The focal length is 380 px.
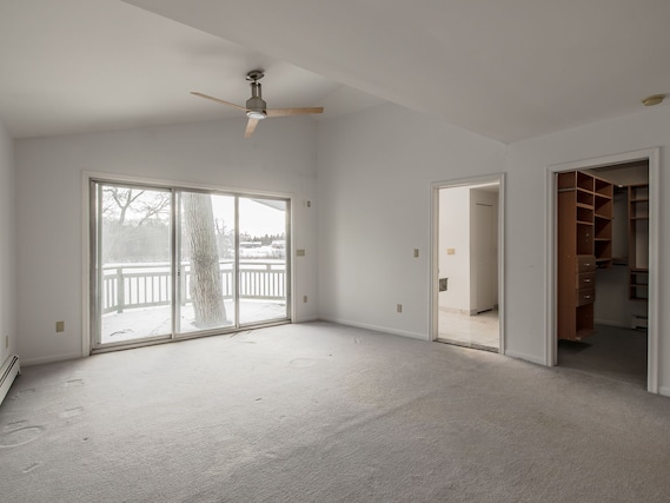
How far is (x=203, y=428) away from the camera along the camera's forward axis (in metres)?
2.55

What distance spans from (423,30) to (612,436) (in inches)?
106

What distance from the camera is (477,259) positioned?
6.77 m

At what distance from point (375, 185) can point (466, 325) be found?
2557mm

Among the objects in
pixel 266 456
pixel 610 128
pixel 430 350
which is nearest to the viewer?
pixel 266 456

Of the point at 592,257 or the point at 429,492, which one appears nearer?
the point at 429,492

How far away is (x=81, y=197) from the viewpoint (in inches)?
163

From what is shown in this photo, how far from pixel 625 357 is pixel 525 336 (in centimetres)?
118

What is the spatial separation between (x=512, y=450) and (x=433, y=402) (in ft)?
2.49

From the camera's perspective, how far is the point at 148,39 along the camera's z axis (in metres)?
2.58

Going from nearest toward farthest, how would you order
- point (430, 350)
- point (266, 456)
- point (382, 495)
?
point (382, 495) < point (266, 456) < point (430, 350)

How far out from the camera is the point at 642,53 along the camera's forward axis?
7.00 ft

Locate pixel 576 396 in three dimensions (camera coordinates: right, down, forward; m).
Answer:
(1.95, 1.17, 3.04)

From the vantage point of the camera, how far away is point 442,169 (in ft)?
15.4

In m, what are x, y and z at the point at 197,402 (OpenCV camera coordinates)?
(-1.08, 1.19, 2.98)

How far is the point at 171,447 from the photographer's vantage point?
2.32 m

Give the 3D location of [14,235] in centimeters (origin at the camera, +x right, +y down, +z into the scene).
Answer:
(-319, -16, 378)

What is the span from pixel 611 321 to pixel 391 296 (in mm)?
3551

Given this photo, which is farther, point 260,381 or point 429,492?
point 260,381

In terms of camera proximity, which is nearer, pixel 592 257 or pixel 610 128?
pixel 610 128

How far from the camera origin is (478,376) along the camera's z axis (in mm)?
3517

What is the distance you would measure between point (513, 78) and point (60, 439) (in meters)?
3.72

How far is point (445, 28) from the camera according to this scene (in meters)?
1.88
